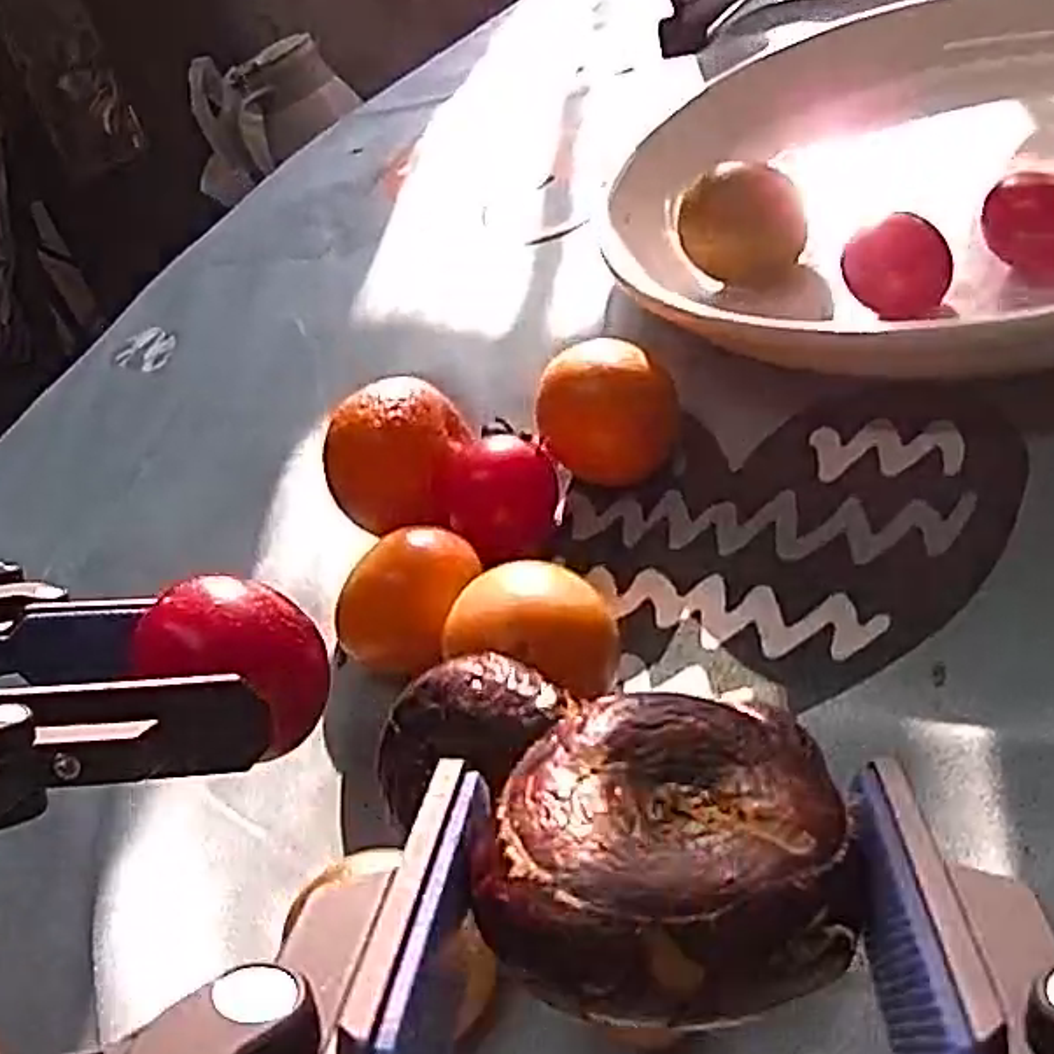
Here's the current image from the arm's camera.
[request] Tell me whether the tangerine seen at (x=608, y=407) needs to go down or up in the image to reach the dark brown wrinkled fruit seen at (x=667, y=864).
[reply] Down
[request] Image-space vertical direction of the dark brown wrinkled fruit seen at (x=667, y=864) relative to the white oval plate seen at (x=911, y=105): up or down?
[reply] Down
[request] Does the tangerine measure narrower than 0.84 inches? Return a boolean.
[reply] False
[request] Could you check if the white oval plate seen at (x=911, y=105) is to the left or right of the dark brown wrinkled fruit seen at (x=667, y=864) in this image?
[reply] Right
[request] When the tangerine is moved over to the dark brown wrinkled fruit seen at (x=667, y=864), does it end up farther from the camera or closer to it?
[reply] Closer
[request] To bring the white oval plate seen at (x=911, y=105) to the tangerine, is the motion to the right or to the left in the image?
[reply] Left
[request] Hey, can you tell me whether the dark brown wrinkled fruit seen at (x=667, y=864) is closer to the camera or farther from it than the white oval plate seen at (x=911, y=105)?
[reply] Closer
